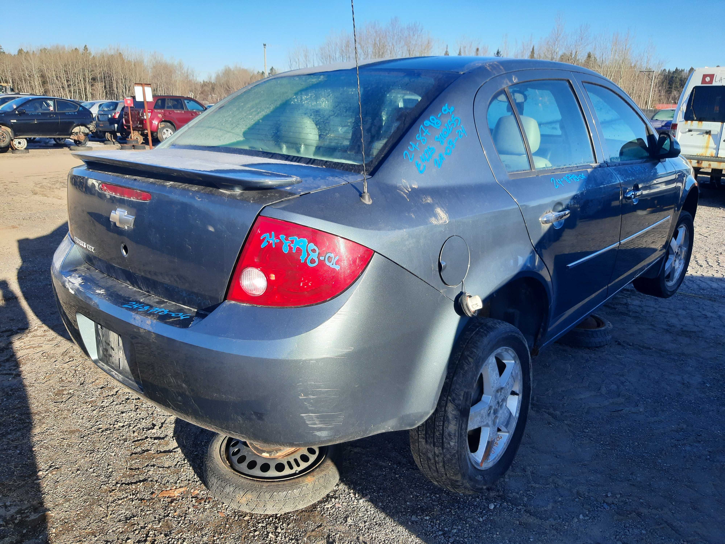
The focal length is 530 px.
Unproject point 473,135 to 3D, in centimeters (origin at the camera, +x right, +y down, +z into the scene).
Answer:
(45, -56, 215)

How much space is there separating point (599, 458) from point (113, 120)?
22944 mm

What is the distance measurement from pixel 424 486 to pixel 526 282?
3.32 ft

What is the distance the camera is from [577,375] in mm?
3307

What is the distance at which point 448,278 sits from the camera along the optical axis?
187 cm

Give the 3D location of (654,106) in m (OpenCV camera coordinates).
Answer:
(22.12, -12.54, 40.19)

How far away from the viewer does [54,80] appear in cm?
6850

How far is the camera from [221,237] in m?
1.69

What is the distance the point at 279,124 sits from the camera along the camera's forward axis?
94.3 inches

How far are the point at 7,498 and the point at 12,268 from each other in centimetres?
360

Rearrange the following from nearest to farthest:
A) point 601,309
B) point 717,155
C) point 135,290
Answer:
point 135,290 → point 601,309 → point 717,155

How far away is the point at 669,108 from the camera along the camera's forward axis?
816 inches

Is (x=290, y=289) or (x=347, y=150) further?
(x=347, y=150)

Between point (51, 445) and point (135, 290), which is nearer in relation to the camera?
point (135, 290)

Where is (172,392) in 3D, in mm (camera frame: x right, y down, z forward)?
(-633, 400, 1767)

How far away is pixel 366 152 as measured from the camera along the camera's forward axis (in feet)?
6.53

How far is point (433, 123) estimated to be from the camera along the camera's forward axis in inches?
80.0

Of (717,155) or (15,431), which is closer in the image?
(15,431)

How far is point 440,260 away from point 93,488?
1.73m

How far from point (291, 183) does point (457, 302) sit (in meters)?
0.72

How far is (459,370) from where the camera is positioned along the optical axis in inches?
76.5

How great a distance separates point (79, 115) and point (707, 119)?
19.2m

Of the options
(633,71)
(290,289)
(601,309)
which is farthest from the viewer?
(633,71)
